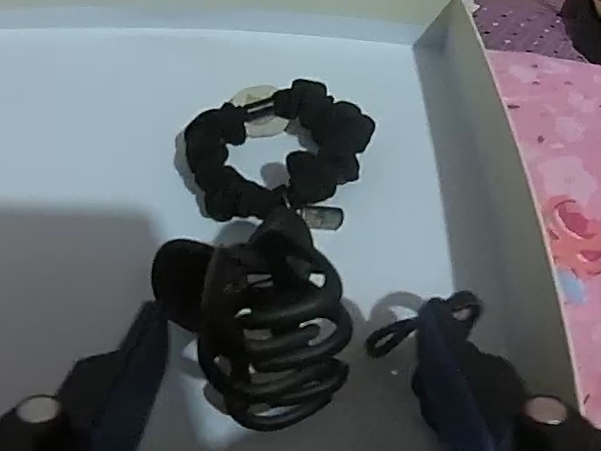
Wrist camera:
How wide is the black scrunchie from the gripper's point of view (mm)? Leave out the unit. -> 65
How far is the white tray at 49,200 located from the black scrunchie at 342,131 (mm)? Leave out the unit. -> 110
